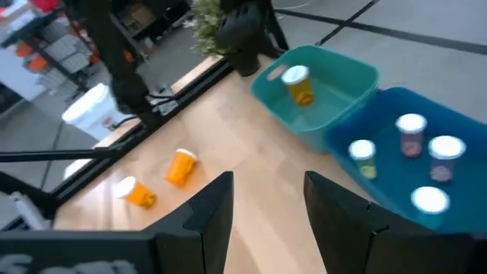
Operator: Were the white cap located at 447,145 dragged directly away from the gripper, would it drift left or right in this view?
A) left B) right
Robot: B
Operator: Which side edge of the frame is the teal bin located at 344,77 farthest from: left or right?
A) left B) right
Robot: A
